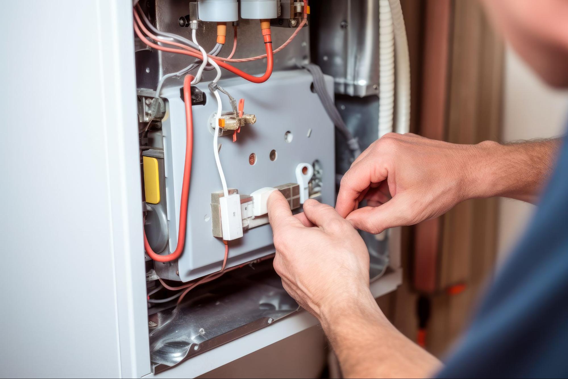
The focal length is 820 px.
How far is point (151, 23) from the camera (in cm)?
98.5
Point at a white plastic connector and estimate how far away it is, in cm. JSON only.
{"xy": [231, 216], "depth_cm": 100.3}
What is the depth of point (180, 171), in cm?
96.7
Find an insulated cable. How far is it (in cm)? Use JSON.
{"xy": [184, 184], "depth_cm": 96.4}
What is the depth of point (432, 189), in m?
1.010
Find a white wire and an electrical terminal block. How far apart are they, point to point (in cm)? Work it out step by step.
White wire: at (216, 115), depth: about 97.5 cm
Electrical terminal block: at (233, 121), depth: about 97.0 cm
Gap across the image: about 2.1 cm
Depth gap = 97.5 - 97.0 = 0.5 cm
Total distance = sqrt(gap across the image^2 + depth gap^2) = sqrt(2.1^2 + 0.5^2) = 2.2 cm
